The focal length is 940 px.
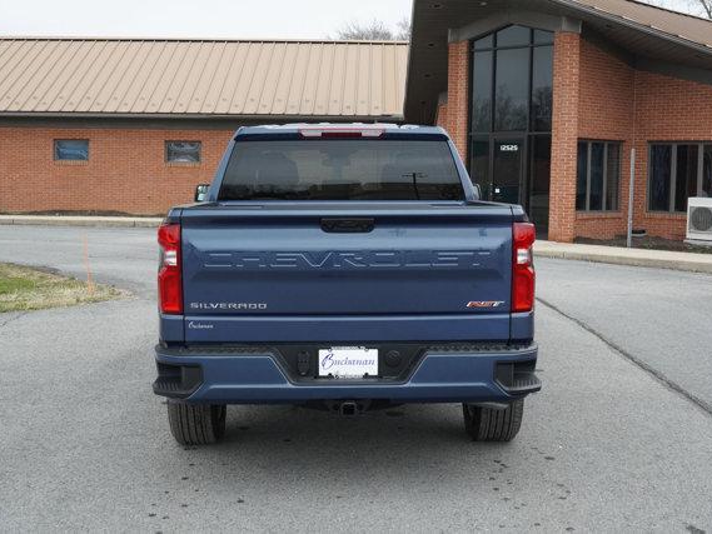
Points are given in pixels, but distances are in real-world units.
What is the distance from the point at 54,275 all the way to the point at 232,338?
11157 millimetres

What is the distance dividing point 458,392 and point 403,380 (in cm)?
29

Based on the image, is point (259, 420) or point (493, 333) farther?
point (259, 420)

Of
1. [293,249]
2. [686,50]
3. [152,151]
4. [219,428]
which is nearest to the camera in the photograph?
[293,249]

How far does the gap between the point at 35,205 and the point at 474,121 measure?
17.1 m

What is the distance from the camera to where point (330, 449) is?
5.71 metres

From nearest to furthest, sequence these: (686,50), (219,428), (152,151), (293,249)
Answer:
(293,249) → (219,428) → (686,50) → (152,151)

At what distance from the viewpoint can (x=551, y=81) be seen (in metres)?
23.1

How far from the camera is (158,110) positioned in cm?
3244

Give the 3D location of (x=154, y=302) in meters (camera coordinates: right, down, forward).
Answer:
(-2.61, 0.45, 12.18)

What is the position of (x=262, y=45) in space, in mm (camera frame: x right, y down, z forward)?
(-3739, -8824, 37469)

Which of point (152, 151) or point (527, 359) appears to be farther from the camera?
point (152, 151)

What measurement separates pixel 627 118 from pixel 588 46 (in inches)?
95.9

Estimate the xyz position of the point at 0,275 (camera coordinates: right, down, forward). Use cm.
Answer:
(-565, 14, 1492)

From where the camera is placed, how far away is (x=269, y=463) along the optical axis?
17.8ft

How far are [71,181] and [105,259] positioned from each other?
54.6ft

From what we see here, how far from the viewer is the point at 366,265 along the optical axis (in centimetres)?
471

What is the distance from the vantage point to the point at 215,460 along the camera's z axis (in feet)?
17.9

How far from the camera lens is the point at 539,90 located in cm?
2342

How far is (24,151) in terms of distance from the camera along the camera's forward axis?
33.4 m

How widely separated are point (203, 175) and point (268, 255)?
2893 cm

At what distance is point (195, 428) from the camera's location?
556cm
